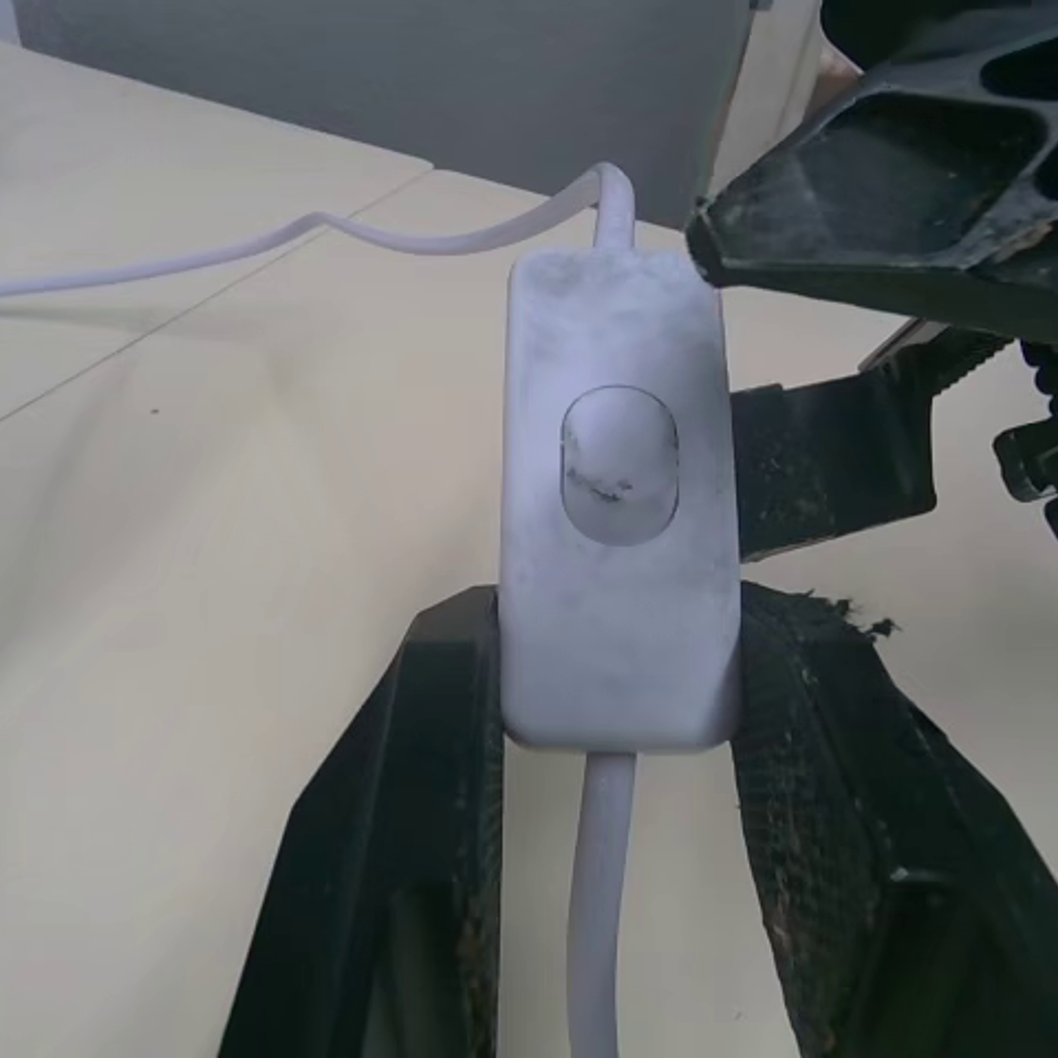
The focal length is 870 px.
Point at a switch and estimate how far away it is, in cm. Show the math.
Pixel: (620, 519)
Edges: (619, 386), (619, 545)
Size in the image = 545 − 386 = 159 px
Physical size ≈ 1.7 cm
Distance = focal length × physical size / size in the image = 870 × 1.7 / 159 = 9.3 cm
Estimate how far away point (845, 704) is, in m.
0.070
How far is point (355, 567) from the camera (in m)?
0.255
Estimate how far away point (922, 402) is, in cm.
13.1
